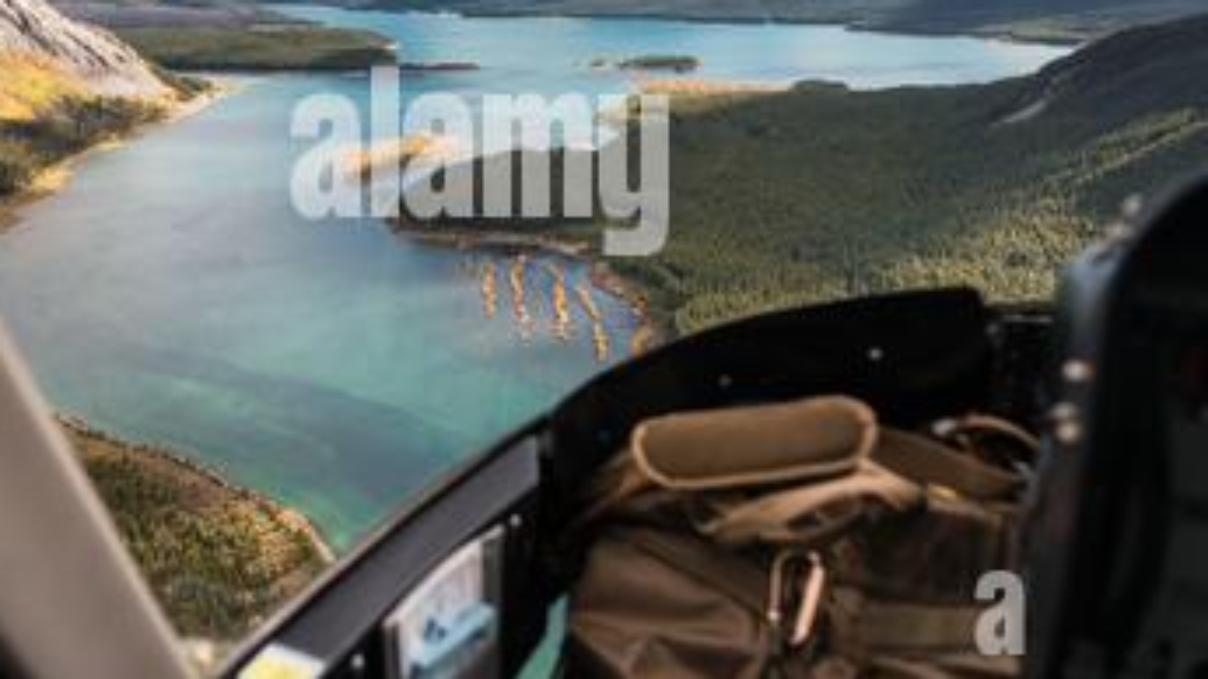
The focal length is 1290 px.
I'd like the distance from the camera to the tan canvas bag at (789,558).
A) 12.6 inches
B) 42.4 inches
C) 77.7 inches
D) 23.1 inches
B) 42.4 inches
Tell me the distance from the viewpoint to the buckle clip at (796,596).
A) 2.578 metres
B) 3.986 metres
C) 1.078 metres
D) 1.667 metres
C) 1.078 metres
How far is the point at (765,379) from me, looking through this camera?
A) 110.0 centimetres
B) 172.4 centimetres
A) 110.0 centimetres
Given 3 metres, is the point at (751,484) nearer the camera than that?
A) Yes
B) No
A) Yes
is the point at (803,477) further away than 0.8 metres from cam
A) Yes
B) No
A) Yes
